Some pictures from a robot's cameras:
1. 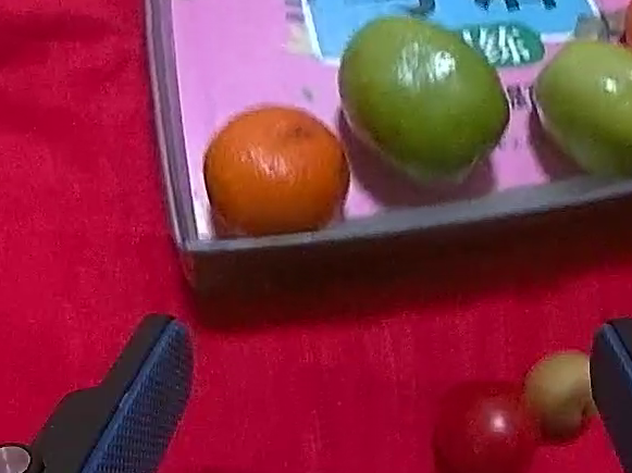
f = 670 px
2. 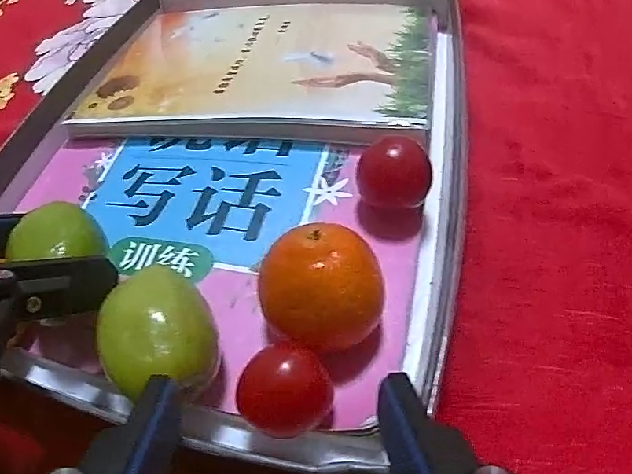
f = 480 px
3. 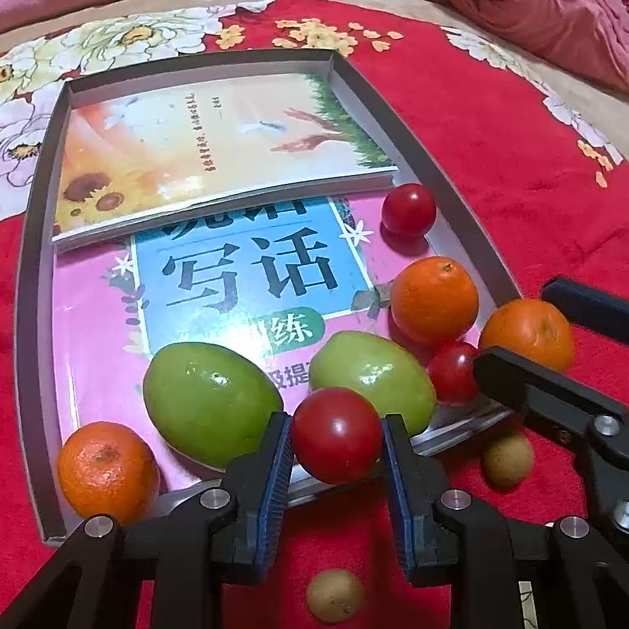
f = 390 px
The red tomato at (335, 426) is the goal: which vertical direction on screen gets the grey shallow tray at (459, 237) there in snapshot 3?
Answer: down
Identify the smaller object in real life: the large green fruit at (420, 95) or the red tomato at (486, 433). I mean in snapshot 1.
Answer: the red tomato
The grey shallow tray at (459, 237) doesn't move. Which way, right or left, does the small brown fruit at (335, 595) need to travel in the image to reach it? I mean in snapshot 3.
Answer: right
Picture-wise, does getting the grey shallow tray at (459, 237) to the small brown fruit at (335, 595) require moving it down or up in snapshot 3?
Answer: down
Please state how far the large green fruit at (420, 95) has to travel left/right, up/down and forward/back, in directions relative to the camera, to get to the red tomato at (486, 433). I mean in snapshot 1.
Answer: right by 1.7cm, down by 8.7cm, back by 2.1cm
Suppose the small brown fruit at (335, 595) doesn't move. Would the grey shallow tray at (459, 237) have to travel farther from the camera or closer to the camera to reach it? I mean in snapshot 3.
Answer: closer
